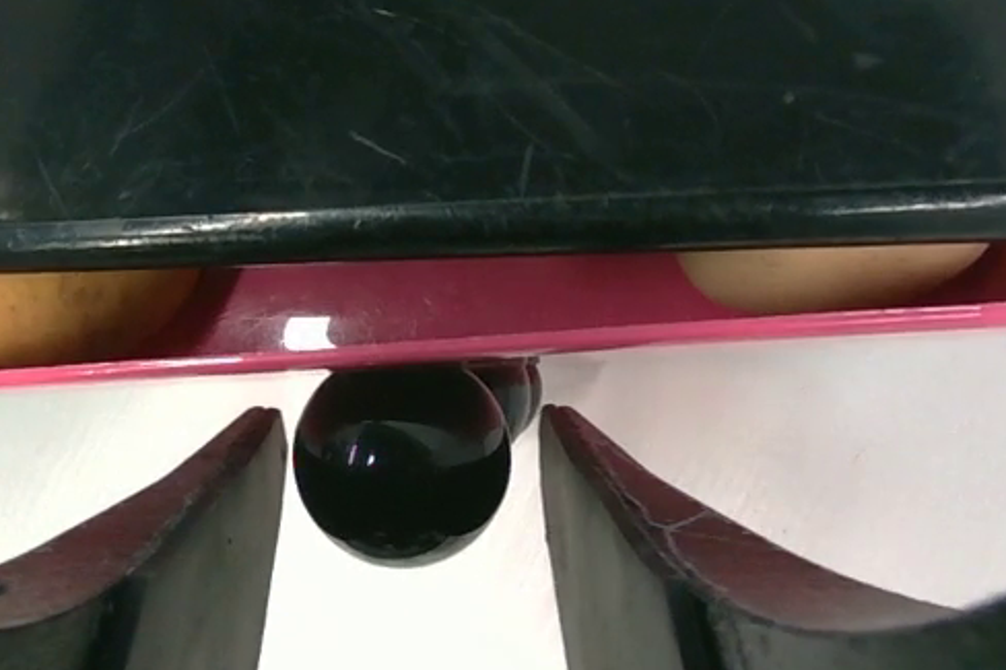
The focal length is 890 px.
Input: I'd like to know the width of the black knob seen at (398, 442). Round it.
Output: 3 centimetres
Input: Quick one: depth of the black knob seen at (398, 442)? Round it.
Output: 12 centimetres
